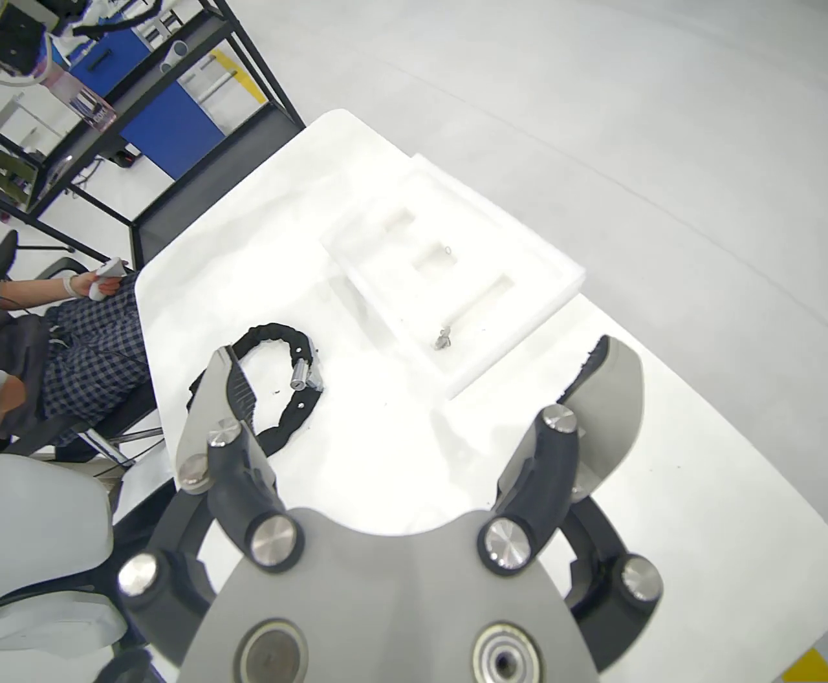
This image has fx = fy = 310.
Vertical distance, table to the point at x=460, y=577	297 millimeters
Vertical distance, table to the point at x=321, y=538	301 millimeters
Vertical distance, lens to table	361 millimeters
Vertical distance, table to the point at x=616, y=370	268 millimeters
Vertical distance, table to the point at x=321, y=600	306 millimeters
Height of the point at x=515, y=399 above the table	0 millimeters
